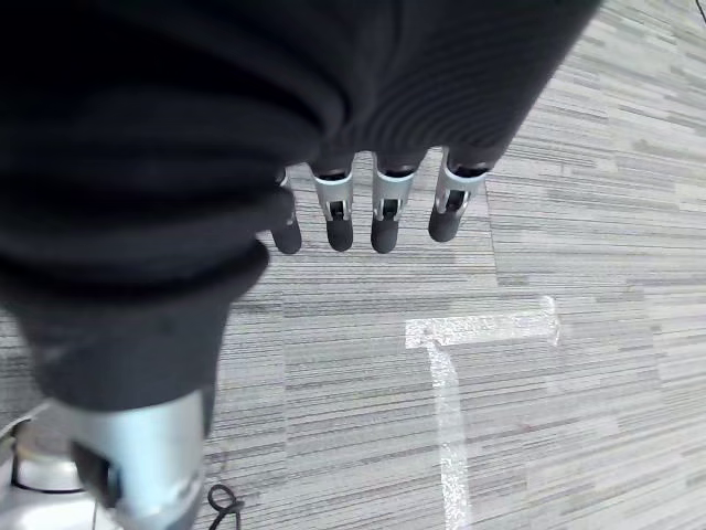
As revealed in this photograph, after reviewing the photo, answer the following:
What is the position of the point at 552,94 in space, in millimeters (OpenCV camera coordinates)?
(555, -480, 892)

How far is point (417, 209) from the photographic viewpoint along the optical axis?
699 mm

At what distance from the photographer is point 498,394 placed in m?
0.69

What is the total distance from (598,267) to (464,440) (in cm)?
55.0

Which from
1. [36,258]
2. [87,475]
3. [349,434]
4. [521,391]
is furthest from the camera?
[521,391]

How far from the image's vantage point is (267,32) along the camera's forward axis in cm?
4.7

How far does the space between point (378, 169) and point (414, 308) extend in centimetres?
53.9

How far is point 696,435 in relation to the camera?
86.9 cm

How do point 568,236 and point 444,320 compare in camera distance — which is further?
point 568,236

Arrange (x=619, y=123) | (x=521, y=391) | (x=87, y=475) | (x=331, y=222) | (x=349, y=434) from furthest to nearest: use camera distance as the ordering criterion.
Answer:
(x=619, y=123), (x=521, y=391), (x=349, y=434), (x=331, y=222), (x=87, y=475)

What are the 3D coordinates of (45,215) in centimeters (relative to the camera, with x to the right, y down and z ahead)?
(-5.9, -1.4, 7.1)

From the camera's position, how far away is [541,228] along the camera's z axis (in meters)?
0.80

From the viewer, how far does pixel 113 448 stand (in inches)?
4.01

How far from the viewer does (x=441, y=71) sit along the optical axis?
2.66 inches

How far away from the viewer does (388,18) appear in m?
0.05

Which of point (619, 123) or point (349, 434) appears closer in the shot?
point (349, 434)

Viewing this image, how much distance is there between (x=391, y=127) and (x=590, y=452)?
937 mm

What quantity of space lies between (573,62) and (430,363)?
93.0 centimetres

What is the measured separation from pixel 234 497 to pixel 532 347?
633mm

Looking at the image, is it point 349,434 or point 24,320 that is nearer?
point 24,320

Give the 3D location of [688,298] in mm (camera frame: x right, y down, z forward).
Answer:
(970, 46, 945)

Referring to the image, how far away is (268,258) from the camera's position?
0.08 metres

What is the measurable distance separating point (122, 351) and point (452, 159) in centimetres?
11.0
